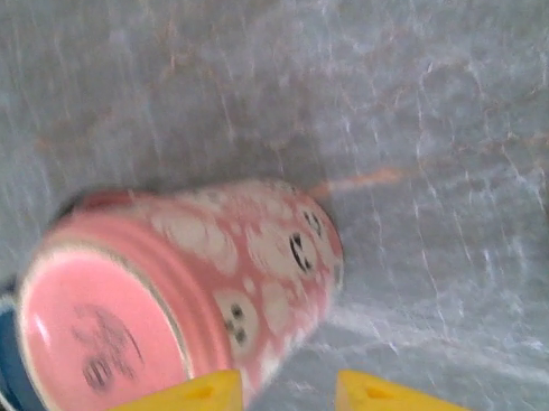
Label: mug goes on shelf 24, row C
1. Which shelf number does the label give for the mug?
The label says the mug goes on shelf 24.
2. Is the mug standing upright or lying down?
The mug is lying on its side.
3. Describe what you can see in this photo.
A pink mug decorated with pale cartoon faces lies on its side on a grey, scuffed surface, with its base towards the camera. Part of a blue object shows at the left edge, and two yellow gripper tips are visible at the bottom. The picture is slightly blurry.
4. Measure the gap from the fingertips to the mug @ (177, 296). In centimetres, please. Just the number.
4.3
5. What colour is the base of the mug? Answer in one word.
Pink
